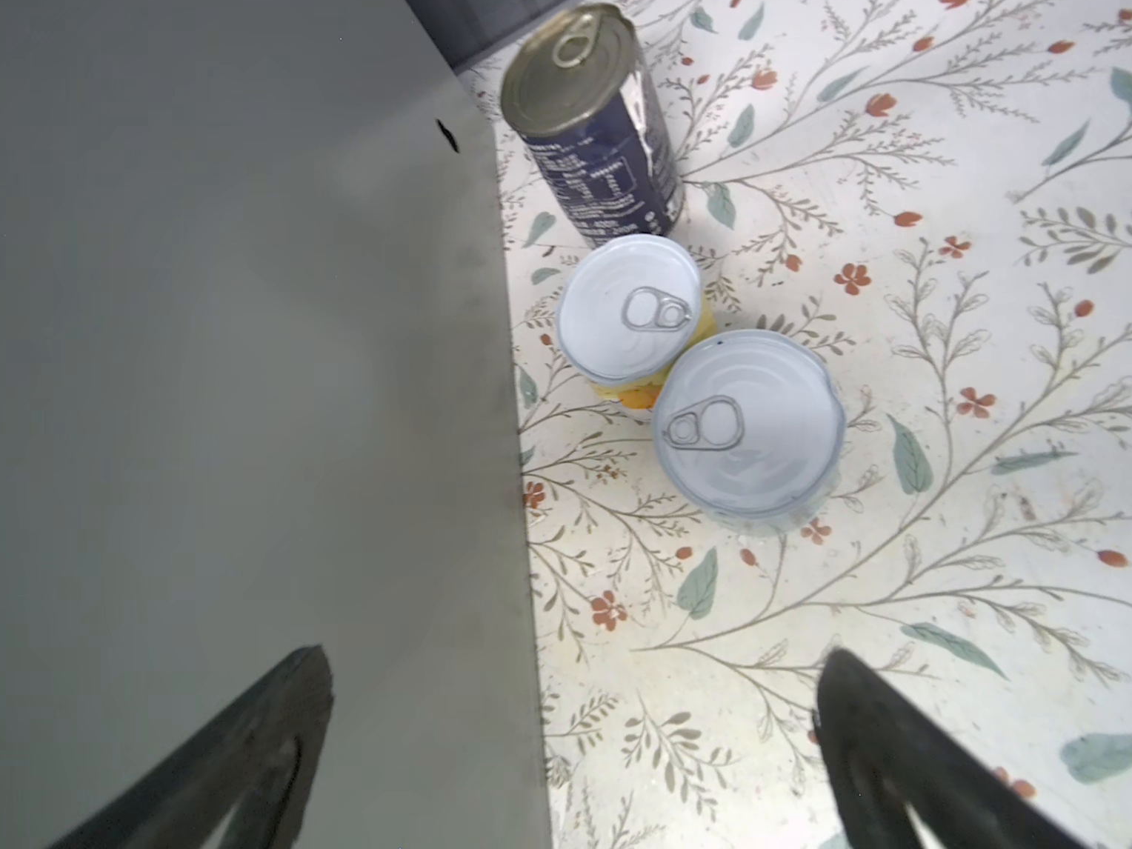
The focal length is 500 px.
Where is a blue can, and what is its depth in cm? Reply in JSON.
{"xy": [594, 122], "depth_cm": 23.7}
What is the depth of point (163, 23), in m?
0.162
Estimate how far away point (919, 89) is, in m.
0.281
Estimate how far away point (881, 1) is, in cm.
30.9
